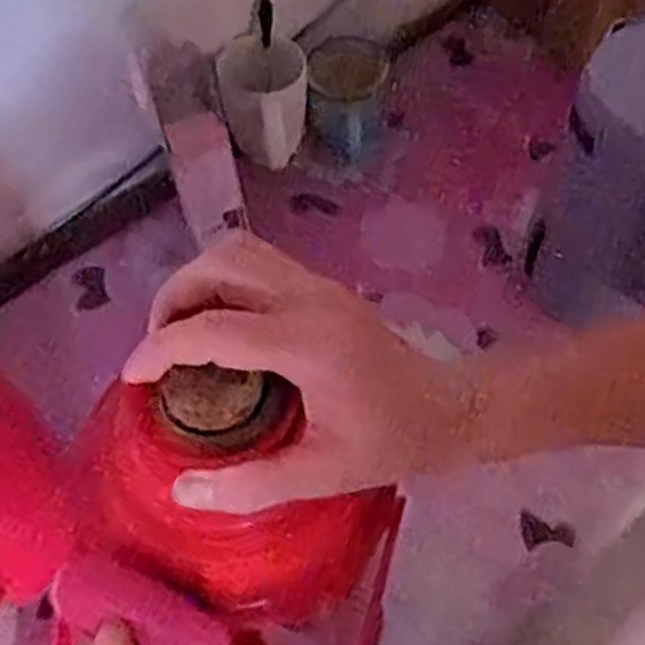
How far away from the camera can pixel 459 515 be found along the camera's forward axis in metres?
0.709

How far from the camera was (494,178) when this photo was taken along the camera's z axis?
921 millimetres

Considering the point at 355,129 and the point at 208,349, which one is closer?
the point at 208,349

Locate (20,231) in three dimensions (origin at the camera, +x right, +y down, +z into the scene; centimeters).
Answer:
(-27.9, -8.4, 82.0)

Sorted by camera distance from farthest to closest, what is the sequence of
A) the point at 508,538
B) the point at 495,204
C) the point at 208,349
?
the point at 495,204 > the point at 508,538 > the point at 208,349

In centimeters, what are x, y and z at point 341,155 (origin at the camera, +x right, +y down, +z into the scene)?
(1.9, -17.0, 89.7)

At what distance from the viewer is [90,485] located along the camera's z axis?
28.02 inches

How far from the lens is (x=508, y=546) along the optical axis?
2.312 ft

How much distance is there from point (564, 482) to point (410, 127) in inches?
15.52

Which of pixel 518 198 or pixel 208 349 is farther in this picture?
pixel 518 198

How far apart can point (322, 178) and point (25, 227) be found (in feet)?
0.936

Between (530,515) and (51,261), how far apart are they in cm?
48.9

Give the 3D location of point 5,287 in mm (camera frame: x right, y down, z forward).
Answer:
(-294, -32, 823)

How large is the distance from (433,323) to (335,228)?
13.7cm

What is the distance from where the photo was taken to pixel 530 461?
70.6cm

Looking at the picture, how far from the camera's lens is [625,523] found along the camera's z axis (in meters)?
0.693

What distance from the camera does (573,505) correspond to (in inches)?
27.58

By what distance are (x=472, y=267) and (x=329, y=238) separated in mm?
150

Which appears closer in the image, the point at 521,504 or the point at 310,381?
the point at 310,381

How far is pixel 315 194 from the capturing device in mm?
864

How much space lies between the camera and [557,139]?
915 millimetres

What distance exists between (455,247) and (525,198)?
0.322ft

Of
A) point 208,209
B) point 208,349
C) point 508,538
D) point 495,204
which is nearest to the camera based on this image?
point 208,349
